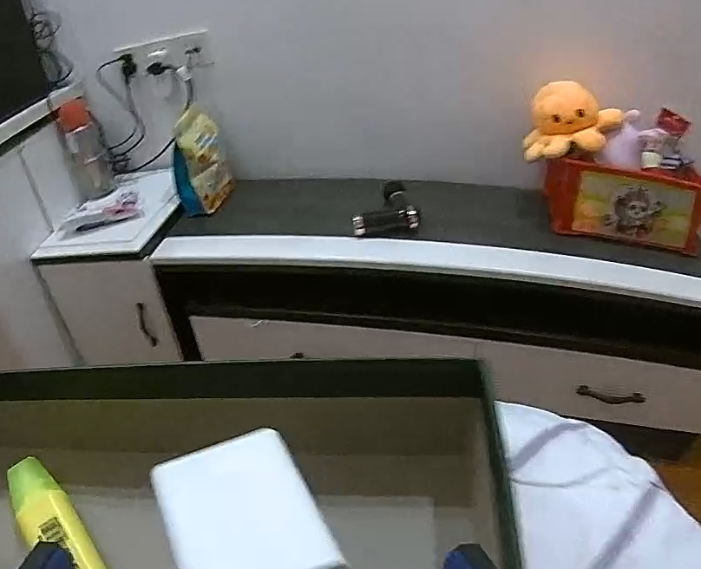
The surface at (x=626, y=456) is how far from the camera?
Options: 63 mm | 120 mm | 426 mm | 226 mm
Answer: 226 mm
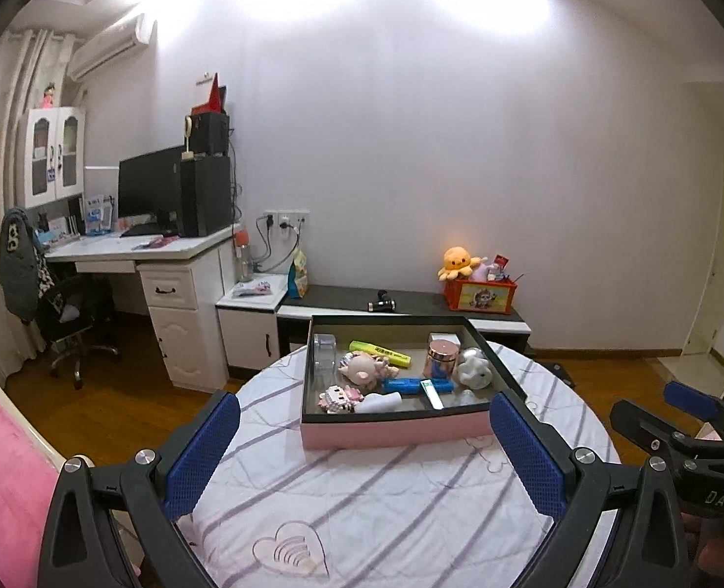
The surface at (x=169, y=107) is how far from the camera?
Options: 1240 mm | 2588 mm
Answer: 1240 mm
